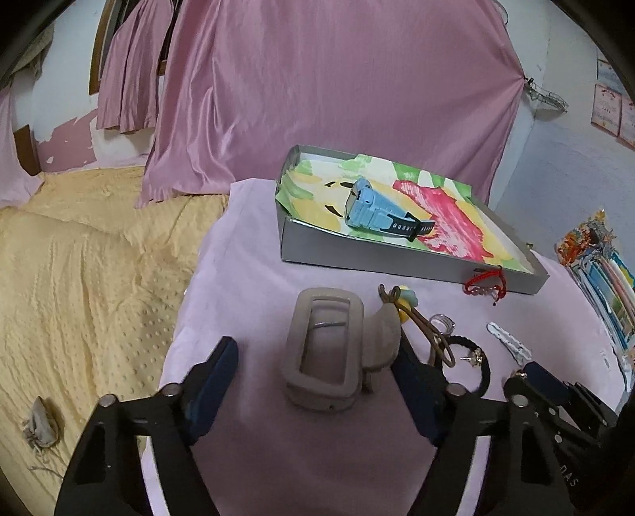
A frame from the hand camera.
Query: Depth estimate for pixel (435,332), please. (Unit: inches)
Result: Somewhere near 6.3 inches.
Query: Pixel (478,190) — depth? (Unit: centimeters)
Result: It's about 102.1 centimeters away.
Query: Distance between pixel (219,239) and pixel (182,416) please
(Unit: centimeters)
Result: Looks like 15.3 centimeters.
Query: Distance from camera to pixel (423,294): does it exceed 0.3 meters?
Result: no
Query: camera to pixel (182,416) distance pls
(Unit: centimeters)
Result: It's 6.2 centimeters away.
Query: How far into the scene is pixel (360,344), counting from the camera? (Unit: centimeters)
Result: I'd say 11.2 centimeters.
